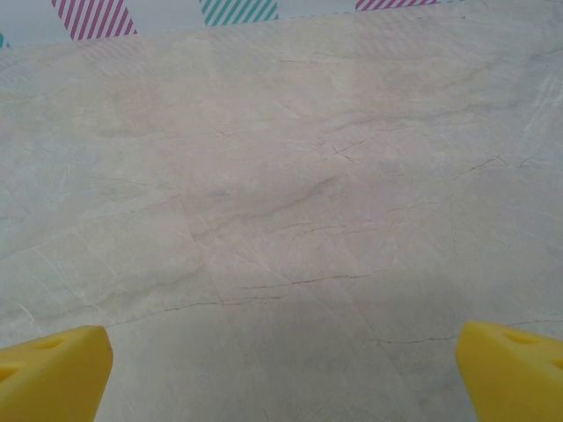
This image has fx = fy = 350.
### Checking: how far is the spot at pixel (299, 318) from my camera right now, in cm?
Roughly 16.4 centimeters.

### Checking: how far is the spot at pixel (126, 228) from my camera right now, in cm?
Roughly 21.3 centimeters.

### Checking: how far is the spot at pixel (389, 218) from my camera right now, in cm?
Roughly 19.3 centimeters.

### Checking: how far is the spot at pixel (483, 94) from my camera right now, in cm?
Roughly 25.3 centimeters.

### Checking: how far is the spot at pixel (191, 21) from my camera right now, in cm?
Roughly 40.7 centimeters.

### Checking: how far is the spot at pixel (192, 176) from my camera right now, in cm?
Roughly 23.5 centimeters.

